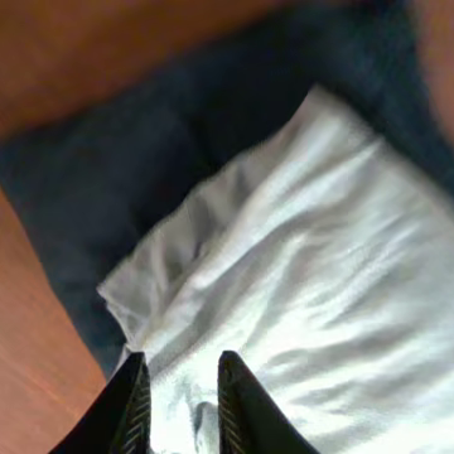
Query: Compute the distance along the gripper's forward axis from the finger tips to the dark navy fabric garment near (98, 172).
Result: 14.9 centimeters along the approach axis.
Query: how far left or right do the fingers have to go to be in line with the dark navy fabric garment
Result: Best guess: 5.0 centimeters to the left.
